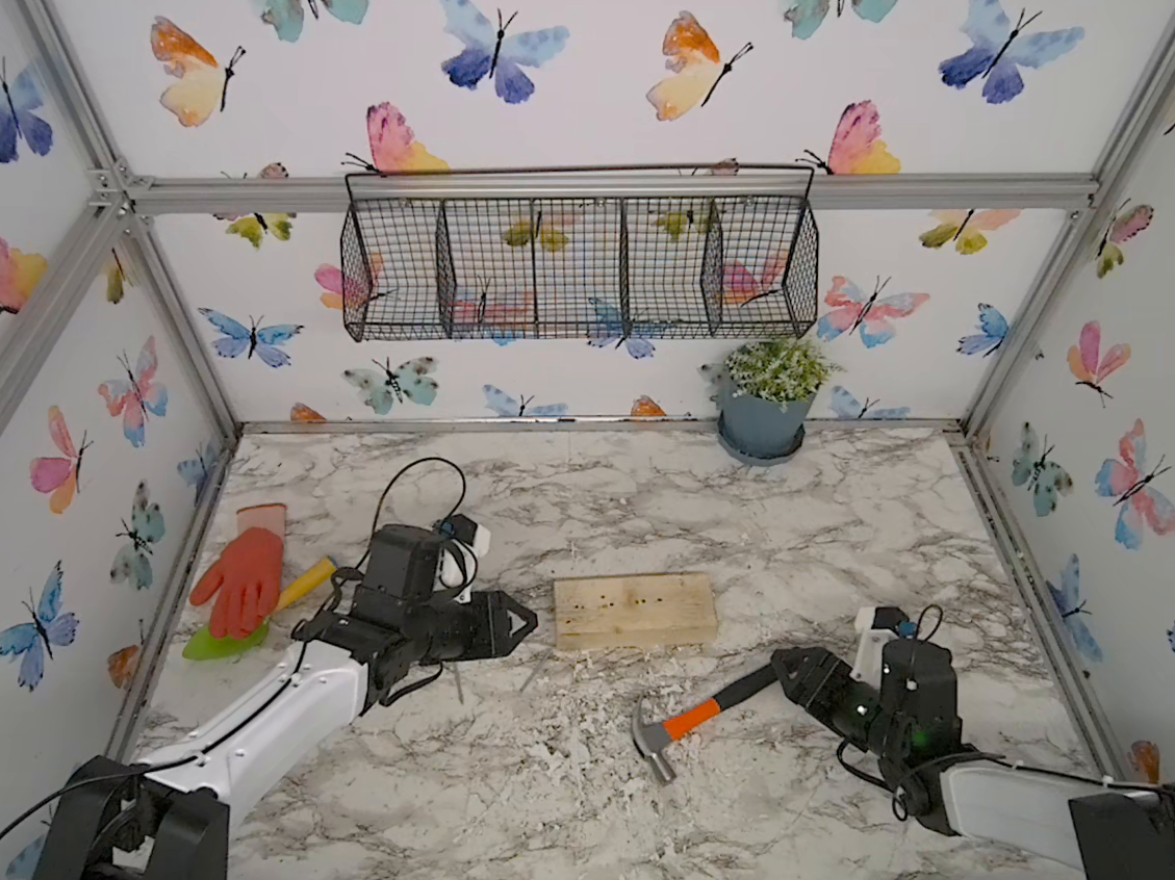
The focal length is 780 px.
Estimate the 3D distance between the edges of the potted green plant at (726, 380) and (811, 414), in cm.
12.7
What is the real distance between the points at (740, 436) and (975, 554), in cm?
36.2
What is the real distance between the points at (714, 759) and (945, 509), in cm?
52.8
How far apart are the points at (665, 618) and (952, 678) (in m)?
0.351
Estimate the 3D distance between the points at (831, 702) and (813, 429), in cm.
53.0
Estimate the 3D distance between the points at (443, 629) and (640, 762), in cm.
31.1
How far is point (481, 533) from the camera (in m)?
0.823
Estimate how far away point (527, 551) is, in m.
1.086
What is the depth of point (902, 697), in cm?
72.6
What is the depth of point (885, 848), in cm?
84.0
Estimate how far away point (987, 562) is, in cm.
107.6
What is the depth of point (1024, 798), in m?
0.565
